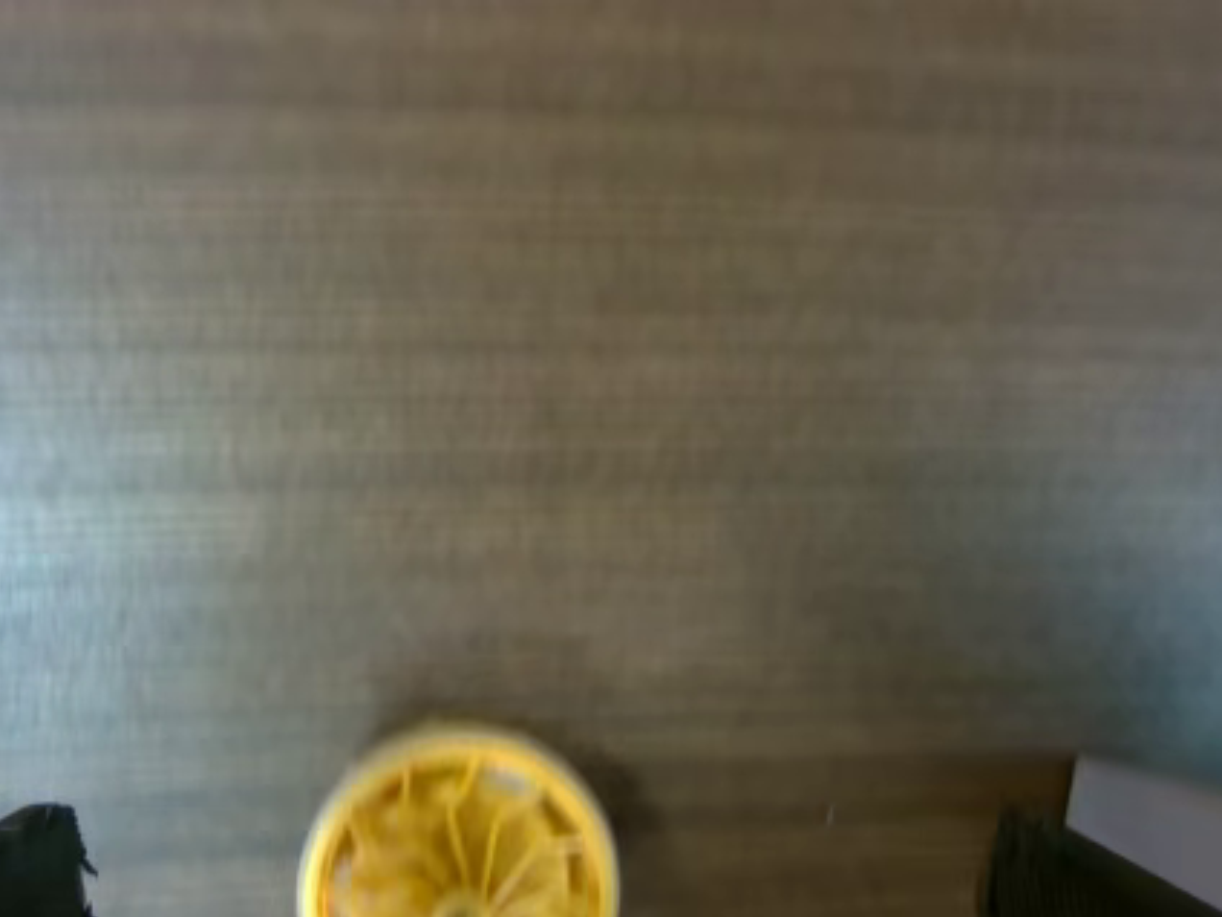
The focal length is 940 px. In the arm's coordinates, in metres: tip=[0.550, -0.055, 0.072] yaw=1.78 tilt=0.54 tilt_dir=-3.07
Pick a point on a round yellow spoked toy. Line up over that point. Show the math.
Round yellow spoked toy: at (462, 866)
Going straight down, the gripper lands at: (501, 758)
Error right in the image: about -0.006 m
Error up in the image: about -0.017 m
Image right, in the arm's axes = (cos(yaw), sin(yaw)) = (cos(1.78), sin(1.78)) = (-0.208, 0.978)
Image up, in the arm's axes = (-sin(yaw), cos(yaw)) = (-0.978, -0.208)
Move = error right * image right + error up * image up = -0.006 * (-0.208, 0.978) + (-0.017) * (-0.978, -0.208) = (0.018, -0.002) m
Goal = tip + move = (0.550, -0.055) + (0.018, -0.002) = (0.568, -0.057) m
Length of the move = sqrt(0.018^2 + (-0.002)^2) = 0.018 m
Lined up before the move (within 0.02 m)? 0.018 < 0.02, so yes
